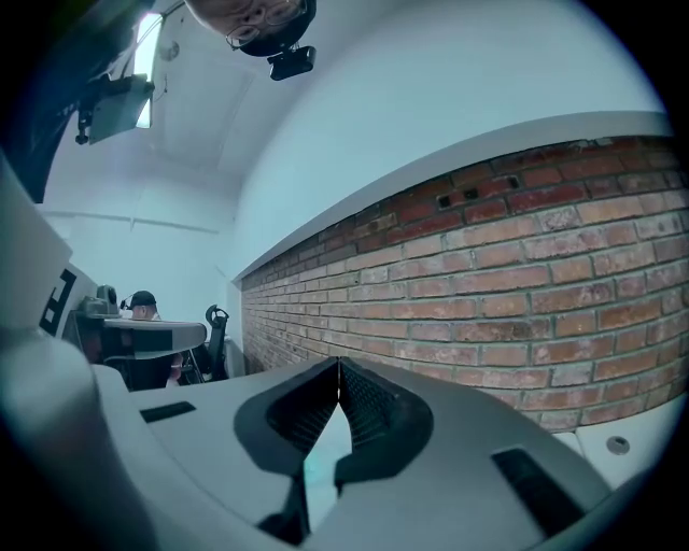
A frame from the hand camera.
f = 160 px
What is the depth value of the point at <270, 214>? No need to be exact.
The camera is 92 cm from the point at <270, 214>.
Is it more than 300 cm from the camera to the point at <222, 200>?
No
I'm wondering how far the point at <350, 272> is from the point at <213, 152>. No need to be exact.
Best guess: 278 cm.
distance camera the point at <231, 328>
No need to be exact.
About 189 cm.
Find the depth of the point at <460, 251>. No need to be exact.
About 35 cm.
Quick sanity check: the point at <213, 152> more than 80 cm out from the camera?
Yes
